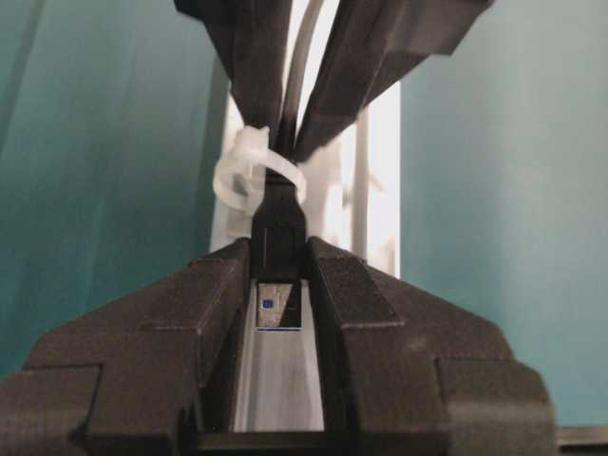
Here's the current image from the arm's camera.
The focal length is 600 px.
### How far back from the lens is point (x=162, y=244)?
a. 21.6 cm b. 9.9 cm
a. 21.6 cm

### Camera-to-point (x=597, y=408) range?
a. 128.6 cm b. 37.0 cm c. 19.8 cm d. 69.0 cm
c. 19.8 cm

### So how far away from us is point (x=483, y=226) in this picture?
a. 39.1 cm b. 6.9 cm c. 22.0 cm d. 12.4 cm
c. 22.0 cm

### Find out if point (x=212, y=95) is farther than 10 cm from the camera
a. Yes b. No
a. Yes

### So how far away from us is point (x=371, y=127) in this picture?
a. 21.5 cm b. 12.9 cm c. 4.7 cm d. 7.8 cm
a. 21.5 cm

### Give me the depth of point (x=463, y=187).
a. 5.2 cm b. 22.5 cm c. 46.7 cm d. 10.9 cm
b. 22.5 cm

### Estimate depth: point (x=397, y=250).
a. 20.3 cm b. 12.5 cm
a. 20.3 cm

